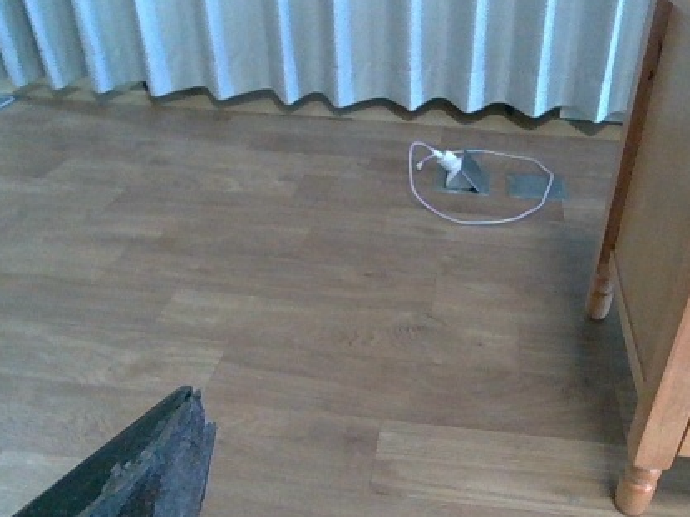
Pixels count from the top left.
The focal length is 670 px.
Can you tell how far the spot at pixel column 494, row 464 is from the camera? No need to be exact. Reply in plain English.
Along the camera's viewing axis, the spot at pixel column 494, row 464 is 0.8 m out.
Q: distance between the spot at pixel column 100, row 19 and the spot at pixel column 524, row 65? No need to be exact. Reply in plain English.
The direct distance between the spot at pixel column 100, row 19 and the spot at pixel column 524, row 65 works out to 1.1 m.
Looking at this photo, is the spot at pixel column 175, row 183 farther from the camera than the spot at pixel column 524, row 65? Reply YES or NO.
NO
